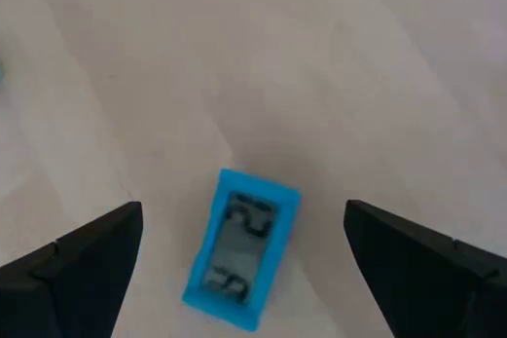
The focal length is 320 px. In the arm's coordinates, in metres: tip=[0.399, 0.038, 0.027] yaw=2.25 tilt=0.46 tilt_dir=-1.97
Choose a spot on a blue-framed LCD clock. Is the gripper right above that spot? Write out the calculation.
Blue-framed LCD clock: at (254, 206)
Spot straight below the gripper: (256, 207)
Error right in the image ≈ -0.001 m
Error up in the image ≈ 0.001 m
Image right, in the arm's axes = (cos(yaw), sin(yaw)) = (cos(2.25), sin(2.25)) = (-0.628, 0.778)
Image up, in the arm's axes = (-sin(yaw), cos(yaw)) = (-0.778, -0.628)
Move = error right × image right + error up × image up = -0.001 × (-0.628, 0.778) + 0.001 × (-0.778, -0.628) = (0.000, -0.001) m
Goal = tip + move = (0.399, 0.038) + (0.000, -0.001) = (0.399, 0.037) m
Distance to move = √(0.000² + (-0.001)²) = 0.001 m
Lined up (within 0.02 m)? 0.001 < 0.02, so yes
